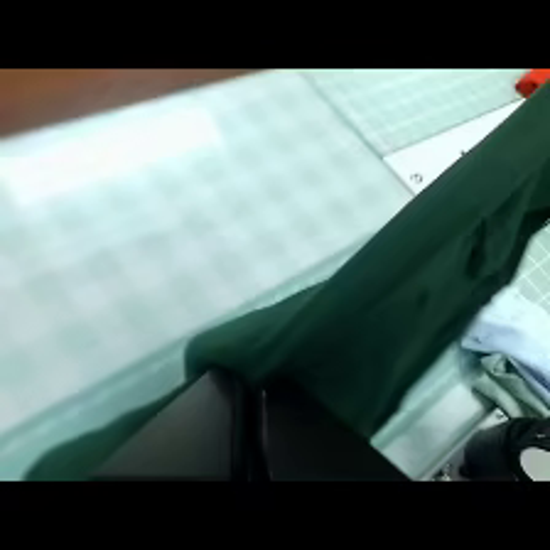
1. whether pixel (72,133) is farther from the viewer than pixel (332,141)
Write 1 for yes and 0 for no.
0
2. Quick sanity check: pixel (229,128) more than 200 cm out from the camera? Write 1 for yes and 0 for no.
0
3. Can you tell me which is farther away, pixel (472,455) or pixel (538,313)?
Pixel (538,313) is deeper.
4. Depth of pixel (357,119) from the viewer?
About 106.4 cm.
